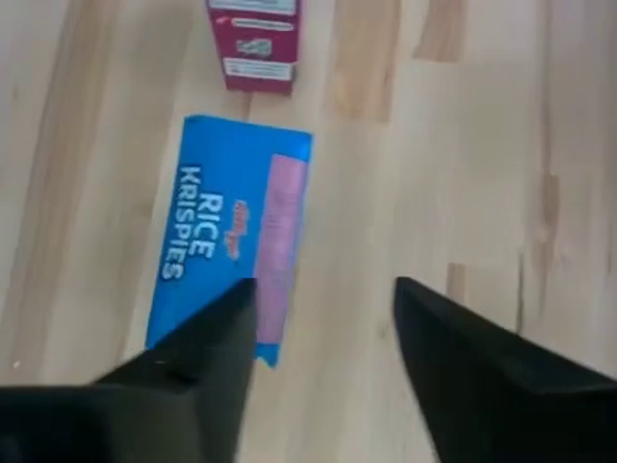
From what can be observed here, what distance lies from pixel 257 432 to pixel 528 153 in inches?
9.22

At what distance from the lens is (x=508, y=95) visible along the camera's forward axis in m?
0.271

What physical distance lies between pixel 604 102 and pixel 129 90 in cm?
30.4

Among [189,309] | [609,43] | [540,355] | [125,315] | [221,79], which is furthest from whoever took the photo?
[609,43]

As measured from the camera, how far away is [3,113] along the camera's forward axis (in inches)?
9.56

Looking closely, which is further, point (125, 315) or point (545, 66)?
point (545, 66)

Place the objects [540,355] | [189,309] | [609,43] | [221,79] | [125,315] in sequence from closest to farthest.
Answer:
[540,355] < [189,309] < [125,315] < [221,79] < [609,43]

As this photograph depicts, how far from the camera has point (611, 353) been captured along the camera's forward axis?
251 millimetres

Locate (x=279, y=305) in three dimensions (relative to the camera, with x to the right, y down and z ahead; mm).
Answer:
(-8, 21, 120)

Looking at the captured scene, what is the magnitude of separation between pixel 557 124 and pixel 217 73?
218mm

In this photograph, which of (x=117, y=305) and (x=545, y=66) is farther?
(x=545, y=66)

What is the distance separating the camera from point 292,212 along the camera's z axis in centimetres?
12.4

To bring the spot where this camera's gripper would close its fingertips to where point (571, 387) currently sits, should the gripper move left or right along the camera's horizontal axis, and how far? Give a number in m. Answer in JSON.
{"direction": "right", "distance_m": 0.028}

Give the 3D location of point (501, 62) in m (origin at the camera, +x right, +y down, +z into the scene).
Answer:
(0.126, -0.110, 0.274)

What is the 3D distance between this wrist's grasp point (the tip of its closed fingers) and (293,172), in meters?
0.039

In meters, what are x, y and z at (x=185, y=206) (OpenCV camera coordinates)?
(-0.036, -0.007, 0.120)

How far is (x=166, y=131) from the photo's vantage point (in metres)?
0.250

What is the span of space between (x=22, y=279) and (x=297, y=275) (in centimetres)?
15.7

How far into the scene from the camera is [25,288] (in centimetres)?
23.1

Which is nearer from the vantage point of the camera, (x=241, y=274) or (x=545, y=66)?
(x=241, y=274)

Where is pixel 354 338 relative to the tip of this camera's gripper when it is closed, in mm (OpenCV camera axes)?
(19, 44, 132)

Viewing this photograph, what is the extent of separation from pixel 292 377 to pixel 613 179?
0.770 ft

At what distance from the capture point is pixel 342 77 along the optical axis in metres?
0.264

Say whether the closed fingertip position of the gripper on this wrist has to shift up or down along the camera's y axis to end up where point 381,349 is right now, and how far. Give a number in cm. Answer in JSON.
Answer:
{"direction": "down", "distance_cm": 5.0}

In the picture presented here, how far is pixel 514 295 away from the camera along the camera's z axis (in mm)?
252

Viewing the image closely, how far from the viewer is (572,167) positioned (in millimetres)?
267

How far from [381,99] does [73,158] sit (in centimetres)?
19.1
